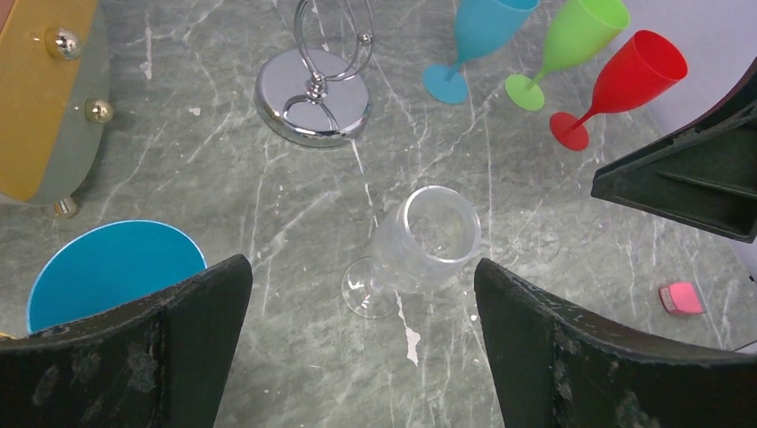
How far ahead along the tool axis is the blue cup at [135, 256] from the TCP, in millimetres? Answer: 48 millimetres.
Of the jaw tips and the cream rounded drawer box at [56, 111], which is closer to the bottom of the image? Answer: The jaw tips.
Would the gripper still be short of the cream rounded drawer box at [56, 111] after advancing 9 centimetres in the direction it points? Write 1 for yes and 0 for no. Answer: 1
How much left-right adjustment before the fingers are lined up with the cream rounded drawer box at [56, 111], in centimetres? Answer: Left: 24.1 centimetres.
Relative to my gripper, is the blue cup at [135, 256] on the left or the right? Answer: Left.
